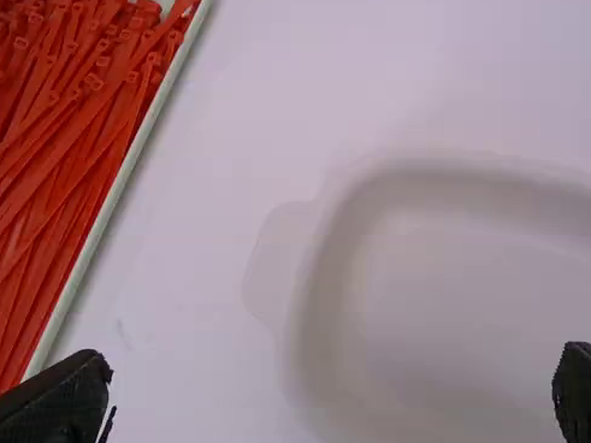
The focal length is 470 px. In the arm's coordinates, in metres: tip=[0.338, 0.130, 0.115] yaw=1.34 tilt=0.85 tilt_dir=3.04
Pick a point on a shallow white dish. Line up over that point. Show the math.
Shallow white dish: pixel (486, 294)
Going straight down, the gripper lands at: (380, 385)
Offset right in the image ≈ 0.057 m
Offset up in the image ≈ 0.042 m
Image right, in the arm's axes = (cos(yaw), sin(yaw)) = (cos(1.34), sin(1.34)) = (0.229, 0.973)
Image up, in the arm's axes = (-sin(yaw), cos(yaw)) = (-0.973, 0.229)
Move = offset right · image right + offset up · image up = 0.057 · (0.229, 0.973) + 0.042 · (-0.973, 0.229) = (-0.028, 0.065) m
Goal = tip + move = (0.338, 0.130) + (-0.028, 0.065) = (0.310, 0.195) m
Distance to move = √((-0.028)² + 0.065²) = 0.071 m
Already lined up (within 0.02 m)? 0.071 ≥ 0.02, so no
